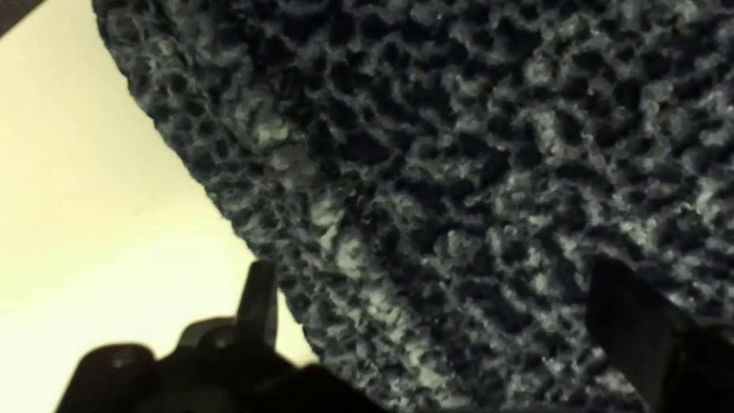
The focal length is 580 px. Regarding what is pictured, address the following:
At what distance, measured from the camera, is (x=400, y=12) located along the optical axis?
7.34 inches

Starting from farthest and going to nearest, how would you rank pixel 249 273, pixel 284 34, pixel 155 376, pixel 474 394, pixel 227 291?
pixel 227 291, pixel 474 394, pixel 284 34, pixel 249 273, pixel 155 376

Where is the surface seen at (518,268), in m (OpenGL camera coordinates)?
(0.054, -0.023, -0.216)

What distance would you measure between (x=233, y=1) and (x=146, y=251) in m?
0.155

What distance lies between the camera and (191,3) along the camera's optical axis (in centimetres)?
18.3

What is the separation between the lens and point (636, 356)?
0.140 meters

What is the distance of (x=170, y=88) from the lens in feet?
0.648

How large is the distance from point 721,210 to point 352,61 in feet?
0.426

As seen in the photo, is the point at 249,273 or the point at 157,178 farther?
the point at 157,178

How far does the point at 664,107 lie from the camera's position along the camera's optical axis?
0.190 m

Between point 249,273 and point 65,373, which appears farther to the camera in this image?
point 65,373

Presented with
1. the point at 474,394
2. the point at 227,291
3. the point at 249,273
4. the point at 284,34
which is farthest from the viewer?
the point at 227,291

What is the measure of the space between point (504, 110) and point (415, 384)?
11.7 centimetres

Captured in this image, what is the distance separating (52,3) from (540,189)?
21.9 centimetres

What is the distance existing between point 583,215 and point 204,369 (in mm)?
147

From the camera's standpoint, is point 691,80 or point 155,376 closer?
point 155,376

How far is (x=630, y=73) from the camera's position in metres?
0.188

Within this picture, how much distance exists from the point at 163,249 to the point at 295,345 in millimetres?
82

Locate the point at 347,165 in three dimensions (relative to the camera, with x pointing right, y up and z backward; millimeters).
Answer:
(-7, 14, -201)

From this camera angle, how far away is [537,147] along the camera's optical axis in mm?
198

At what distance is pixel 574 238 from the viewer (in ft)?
0.688

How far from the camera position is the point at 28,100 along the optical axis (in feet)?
0.859

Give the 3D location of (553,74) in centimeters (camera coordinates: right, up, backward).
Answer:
(5.9, 4.2, -19.0)
